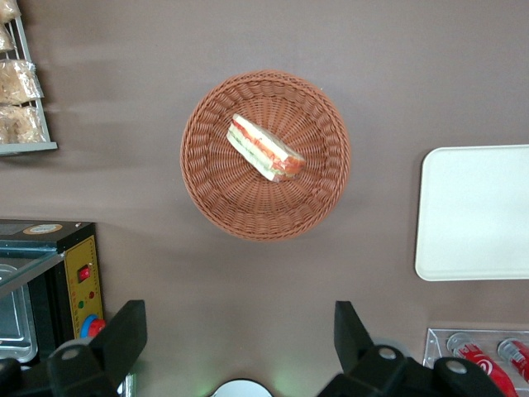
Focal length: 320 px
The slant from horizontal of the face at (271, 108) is 2°.
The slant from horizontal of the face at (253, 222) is 50°.
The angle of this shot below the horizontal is 77°.
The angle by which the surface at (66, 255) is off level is 90°.
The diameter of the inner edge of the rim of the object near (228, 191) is 0.27 meters.
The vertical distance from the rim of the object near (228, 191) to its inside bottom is 0.05 meters.
